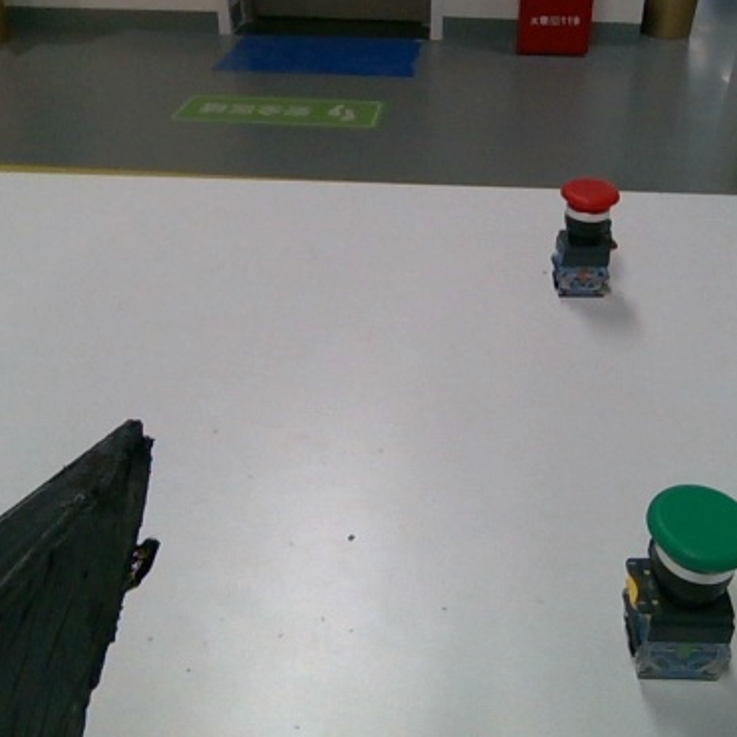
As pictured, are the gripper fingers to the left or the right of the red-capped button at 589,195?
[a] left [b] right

[a]

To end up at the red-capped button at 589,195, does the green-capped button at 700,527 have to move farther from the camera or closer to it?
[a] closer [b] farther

[b]

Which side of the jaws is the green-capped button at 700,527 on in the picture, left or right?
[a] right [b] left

[a]

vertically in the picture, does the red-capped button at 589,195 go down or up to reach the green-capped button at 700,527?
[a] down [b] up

[a]

